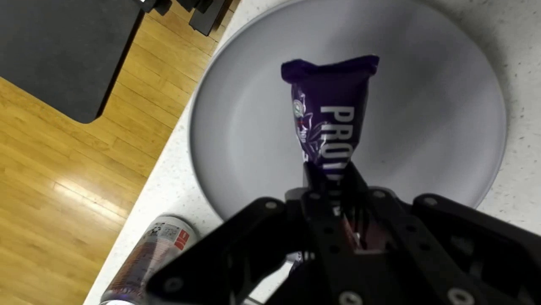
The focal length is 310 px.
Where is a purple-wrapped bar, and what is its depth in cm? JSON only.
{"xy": [331, 101], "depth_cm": 13.4}
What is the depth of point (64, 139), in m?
1.366
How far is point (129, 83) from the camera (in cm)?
121.3
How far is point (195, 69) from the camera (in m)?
1.159
